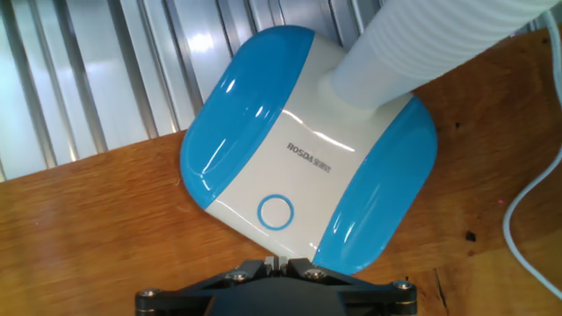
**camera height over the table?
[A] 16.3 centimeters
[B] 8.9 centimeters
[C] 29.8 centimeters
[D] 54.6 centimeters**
[C] 29.8 centimeters

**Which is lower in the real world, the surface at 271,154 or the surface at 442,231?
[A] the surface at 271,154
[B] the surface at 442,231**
[B] the surface at 442,231

